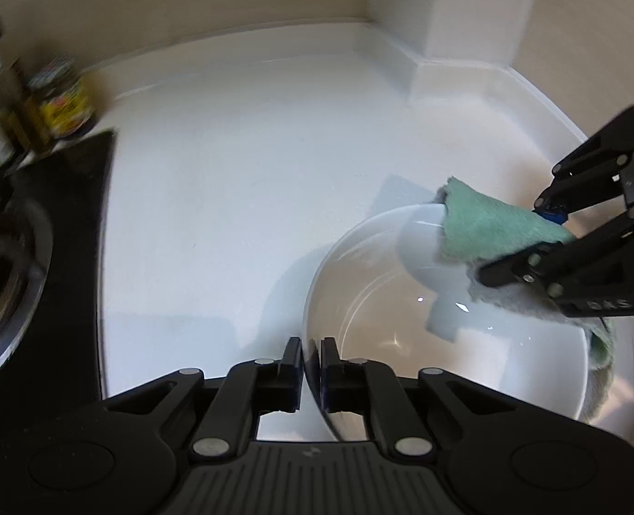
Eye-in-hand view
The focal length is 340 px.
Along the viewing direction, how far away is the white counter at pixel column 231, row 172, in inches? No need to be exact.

Somewhere near 12 in.

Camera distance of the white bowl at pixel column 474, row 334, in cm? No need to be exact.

The camera is 20 cm from the white bowl at pixel column 474, row 334.

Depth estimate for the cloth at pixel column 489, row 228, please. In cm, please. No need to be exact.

Looks like 16 cm.

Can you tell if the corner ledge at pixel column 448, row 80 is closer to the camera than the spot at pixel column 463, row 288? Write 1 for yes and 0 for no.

0

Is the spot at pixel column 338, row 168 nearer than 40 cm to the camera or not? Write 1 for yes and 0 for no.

1

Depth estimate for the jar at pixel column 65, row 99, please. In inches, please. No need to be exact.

Close to 12 in.

